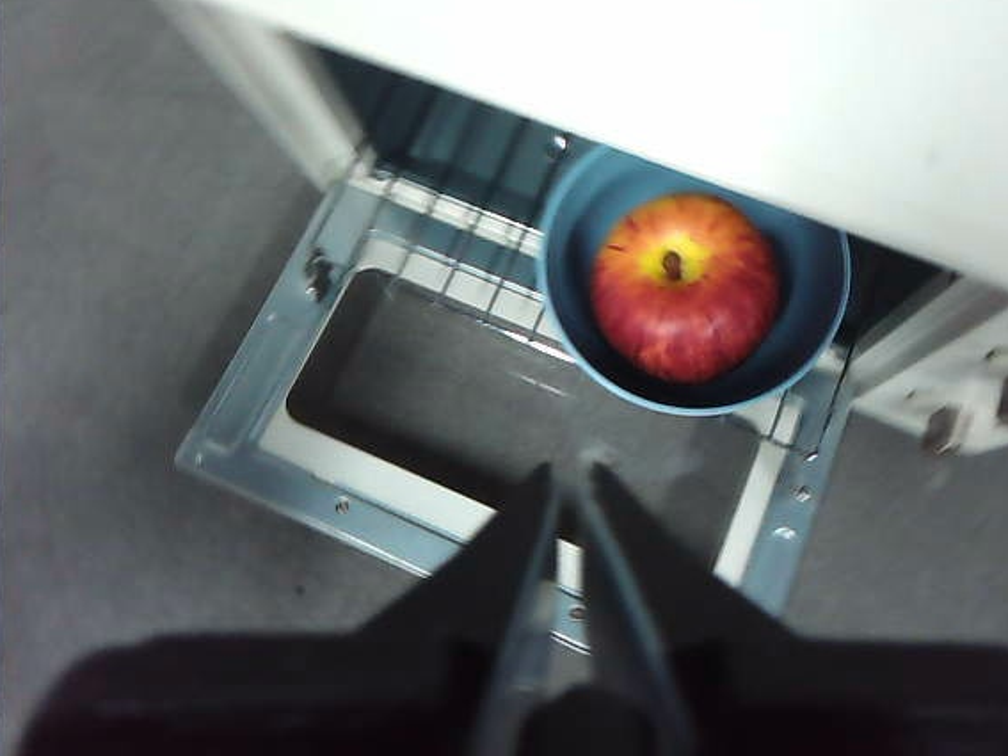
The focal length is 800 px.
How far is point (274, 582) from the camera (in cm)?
40.9
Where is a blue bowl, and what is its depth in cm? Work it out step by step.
Pixel: (607, 182)
Edge pixels: (543, 247), (825, 347)
Apparent size = sqrt((825 - 543)^2 + (347 - 247)^2) = 299 px
Real size ≈ 11.2 cm
Depth = focal length * real size / apparent size = 800 * 11.2 / 299 = 30.0 cm
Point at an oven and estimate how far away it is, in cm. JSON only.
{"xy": [409, 48], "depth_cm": 25.5}
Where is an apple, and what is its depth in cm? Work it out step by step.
Pixel: (687, 276)
Edge pixels: (619, 221), (751, 353)
Apparent size = sqrt((751 - 619)^2 + (353 - 221)^2) = 187 px
Real size ≈ 7.1 cm
Depth = focal length * real size / apparent size = 800 * 7.1 / 187 = 30.4 cm
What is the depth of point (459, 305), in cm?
42.9
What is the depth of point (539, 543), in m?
0.098
